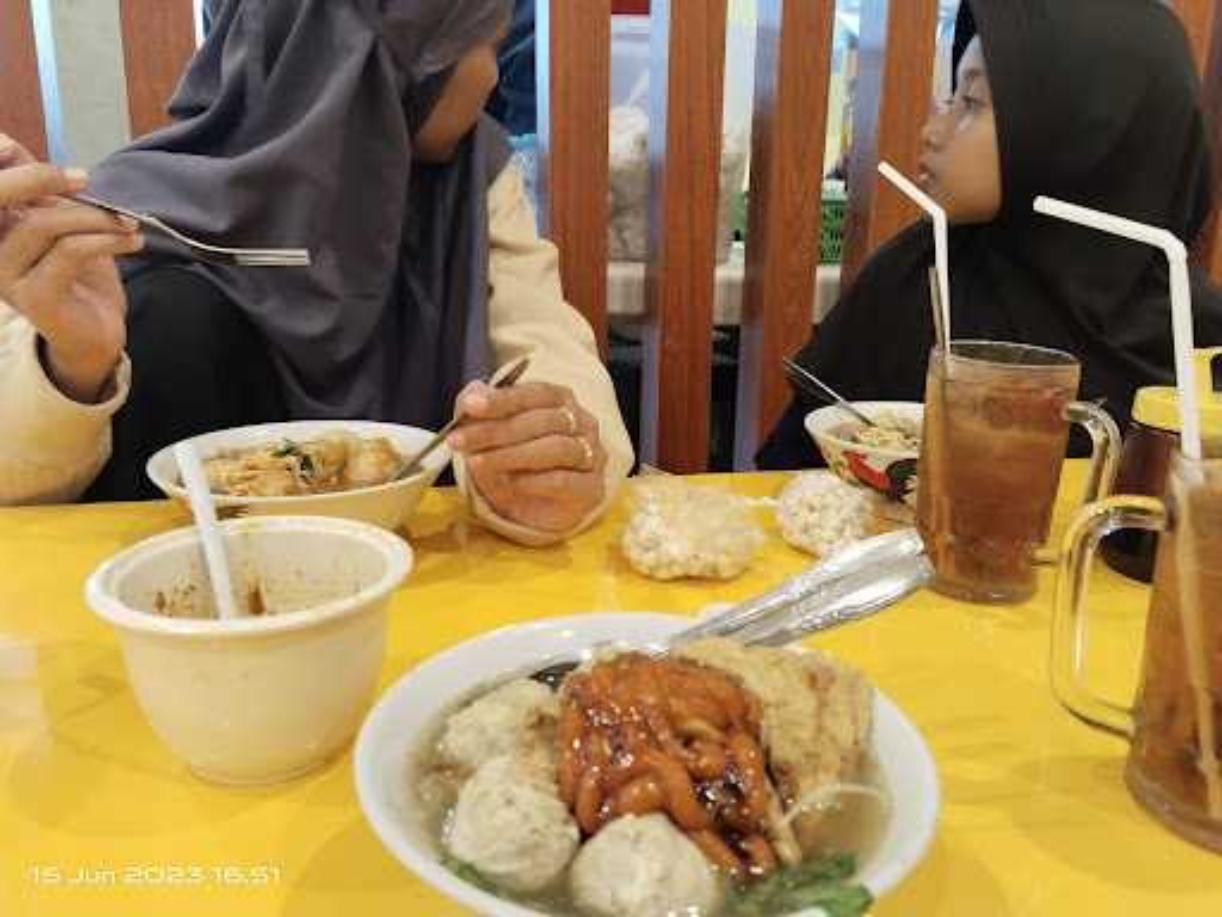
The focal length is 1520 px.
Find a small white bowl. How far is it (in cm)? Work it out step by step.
Pixel: (261, 657)
Endpoints: (127, 674), (406, 574)
Size in the image = √((406 − 127)² + (674 − 574)²) = 296 px
Actual size ≈ 11.2 cm
Distance = focal length × actual size ÷ size in the image = 1520 × 11.2 ÷ 296 = 57.5 cm
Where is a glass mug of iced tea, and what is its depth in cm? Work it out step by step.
Pixel: (1001, 462)
Endpoints: (970, 600), (1025, 345)
Size in the image = √((1025 − 970)² + (600 − 345)²) = 261 px
Actual size ≈ 12.9 cm
Distance = focal length × actual size ÷ size in the image = 1520 × 12.9 ÷ 261 = 75.1 cm
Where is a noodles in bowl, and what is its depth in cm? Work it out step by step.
Pixel: (311, 469)
Endpoints: (149, 469), (440, 471)
Size in the image = √((440 − 149)² + (471 − 469)²) = 291 px
Actual size ≈ 15.7 cm
Distance = focal length × actual size ÷ size in the image = 1520 × 15.7 ÷ 291 = 82.0 cm
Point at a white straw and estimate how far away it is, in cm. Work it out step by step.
Pixel: (1177, 299)
Endpoints: (1108, 213), (1201, 454)
Size in the image = √((1201 − 1108)² + (454 − 213)²) = 258 px
Actual size ≈ 9.6 cm
Distance = focal length × actual size ÷ size in the image = 1520 × 9.6 ÷ 258 = 56.6 cm
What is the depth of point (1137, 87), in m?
1.21
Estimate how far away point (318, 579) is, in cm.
64.1
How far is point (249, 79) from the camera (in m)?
1.09
